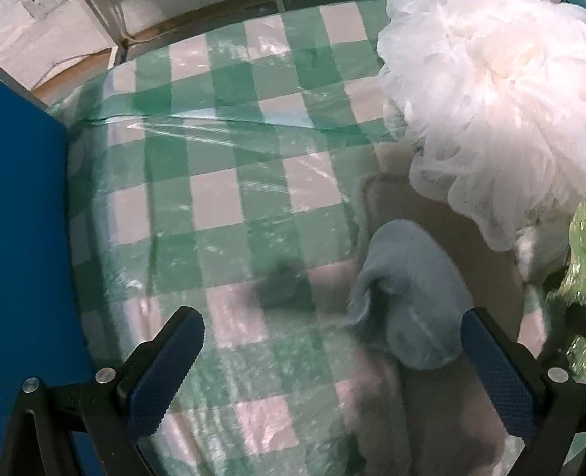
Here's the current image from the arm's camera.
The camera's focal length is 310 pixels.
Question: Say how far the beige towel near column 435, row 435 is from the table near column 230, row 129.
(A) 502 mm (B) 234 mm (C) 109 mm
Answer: (B)

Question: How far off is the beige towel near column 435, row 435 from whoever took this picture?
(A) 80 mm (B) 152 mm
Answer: (B)

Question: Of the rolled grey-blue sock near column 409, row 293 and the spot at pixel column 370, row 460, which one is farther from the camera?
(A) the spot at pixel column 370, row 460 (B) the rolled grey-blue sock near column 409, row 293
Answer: (A)

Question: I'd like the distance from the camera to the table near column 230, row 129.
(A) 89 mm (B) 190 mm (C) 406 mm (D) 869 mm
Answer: (B)

